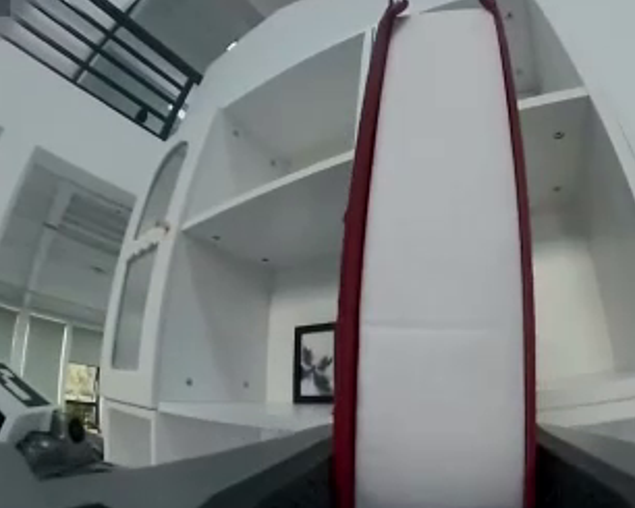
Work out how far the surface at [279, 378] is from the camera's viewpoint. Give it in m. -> Around 0.678 metres
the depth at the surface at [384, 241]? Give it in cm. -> Around 9.1 centimetres
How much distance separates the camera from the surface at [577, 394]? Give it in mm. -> Around 162 millimetres
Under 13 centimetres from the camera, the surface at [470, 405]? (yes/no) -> Yes
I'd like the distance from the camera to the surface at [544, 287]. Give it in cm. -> Around 39.5 centimetres
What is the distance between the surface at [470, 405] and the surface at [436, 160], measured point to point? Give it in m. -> Around 0.073 metres
